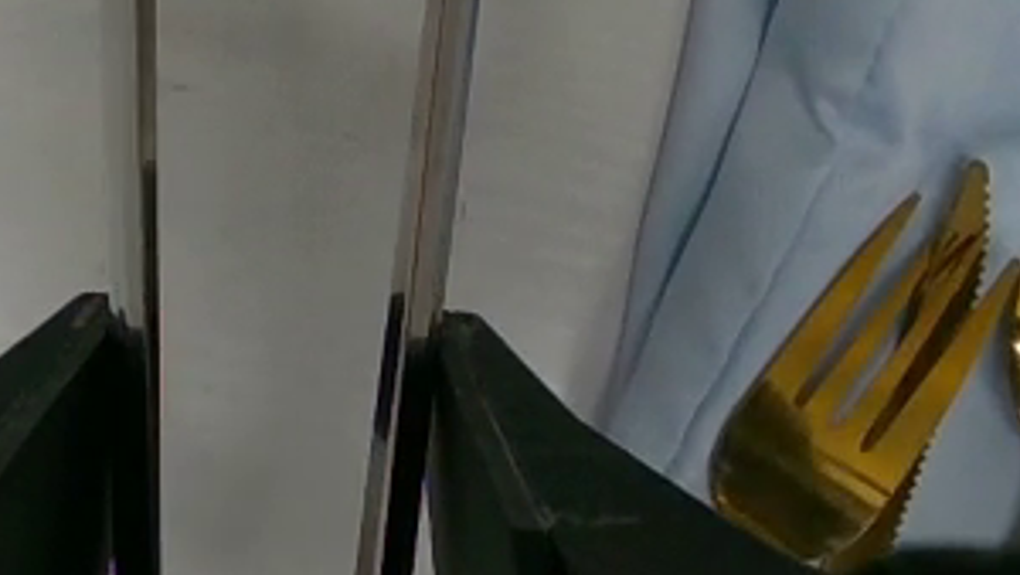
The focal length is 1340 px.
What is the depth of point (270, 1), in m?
0.182
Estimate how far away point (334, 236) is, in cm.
19.3
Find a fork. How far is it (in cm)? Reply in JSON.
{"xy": [824, 437], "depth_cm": 19.8}
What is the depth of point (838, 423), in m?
0.199
